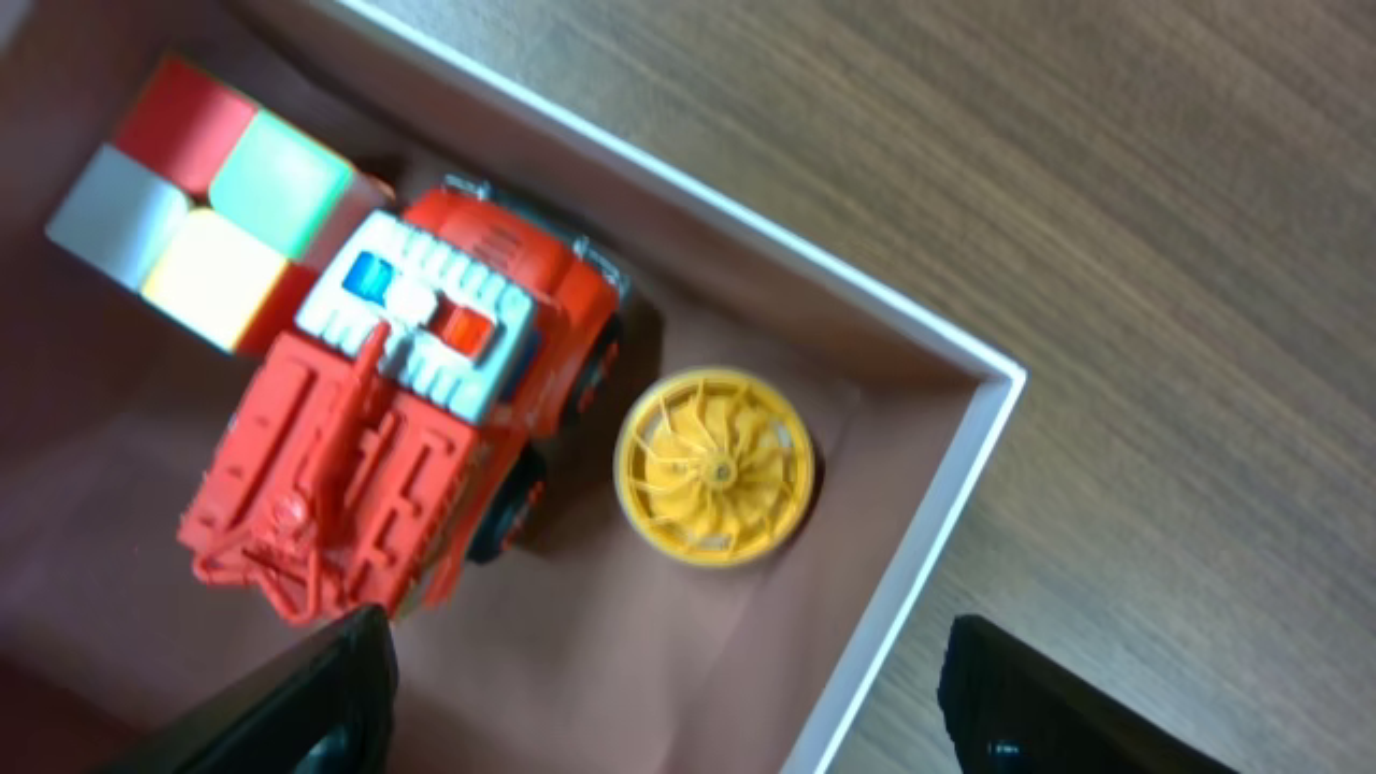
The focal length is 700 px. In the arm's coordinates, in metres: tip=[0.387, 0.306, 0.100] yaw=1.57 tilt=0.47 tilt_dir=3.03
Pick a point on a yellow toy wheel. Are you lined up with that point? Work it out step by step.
Yellow toy wheel: pixel (714, 443)
Spot straight below the gripper: (663, 533)
Error right in the image: about 0.012 m
Error up in the image: about 0.024 m
Image right, in the arm's axes = (cos(yaw), sin(yaw)) = (cos(1.57), sin(1.57)) = (0.001, 1.000)
Image up, in the arm's axes = (-sin(yaw), cos(yaw)) = (-1.000, 0.001)
Move = error right * image right + error up * image up = 0.012 * (0.001, 1.000) + 0.024 * (-1.000, 0.001) = (-0.024, 0.012) m
New position = tip + move = (0.387, 0.306) + (-0.024, 0.012) = (0.363, 0.318) m
Distance to move = sqrt((-0.024)^2 + 0.012^2) = 0.027 m
Lined up (within 0.02 m)? 0.027 >= 0.02, so no
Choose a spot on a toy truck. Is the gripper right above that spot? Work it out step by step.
Toy truck: pixel (375, 484)
Spot straight below the gripper: (663, 533)
Error right in the image: about -0.054 m
Error up in the image: about 0.018 m
Image right, in the arm's axes = (cos(yaw), sin(yaw)) = (cos(1.57), sin(1.57)) = (0.001, 1.000)
Image up, in the arm's axes = (-sin(yaw), cos(yaw)) = (-1.000, 0.001)
Move = error right * image right + error up * image up = -0.054 * (0.001, 1.000) + 0.018 * (-1.000, 0.001) = (-0.018, -0.054) m
New position = tip + move = (0.387, 0.306) + (-0.018, -0.054) = (0.369, 0.252) m
Distance to move = sqrt((-0.018)^2 + (-0.054)^2) = 0.057 m
Lined up (within 0.02 m)? 0.057 >= 0.02, so no
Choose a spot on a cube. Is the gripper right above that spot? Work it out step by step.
Cube: pixel (121, 213)
Spot straight below the gripper: (663, 533)
Error right in the image: about -0.117 m
Error up in the image: about 0.073 m
Image right, in the arm's axes = (cos(yaw), sin(yaw)) = (cos(1.57), sin(1.57)) = (0.001, 1.000)
Image up, in the arm's axes = (-sin(yaw), cos(yaw)) = (-1.000, 0.001)
Move = error right * image right + error up * image up = -0.117 * (0.001, 1.000) + 0.073 * (-1.000, 0.001) = (-0.073, -0.117) m
New position = tip + move = (0.387, 0.306) + (-0.073, -0.117) = (0.314, 0.189) m
Distance to move = sqrt((-0.073)^2 + (-0.117)^2) = 0.138 m
Lined up (within 0.02 m)? 0.138 >= 0.02, so no
